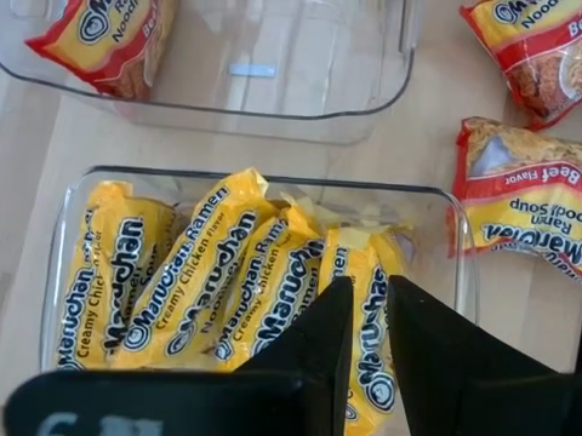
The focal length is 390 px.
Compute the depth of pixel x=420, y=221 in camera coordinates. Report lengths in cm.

In camera coordinates, pixel x=420, y=221 has a depth of 31.9 cm.

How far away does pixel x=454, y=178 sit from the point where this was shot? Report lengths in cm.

Seen from the camera, pixel x=454, y=178 lies at a depth of 31.9 cm.

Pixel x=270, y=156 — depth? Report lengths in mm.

The distance between the lens and pixel x=270, y=156 is 337 mm.

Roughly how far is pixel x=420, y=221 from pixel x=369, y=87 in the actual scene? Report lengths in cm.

distance from pixel x=420, y=221 to pixel x=369, y=87 is roughly 12.2 cm

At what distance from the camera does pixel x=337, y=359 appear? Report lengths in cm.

From the viewpoint of this photo, pixel x=337, y=359 is 6.2 cm away.

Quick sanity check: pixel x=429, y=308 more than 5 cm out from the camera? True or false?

true

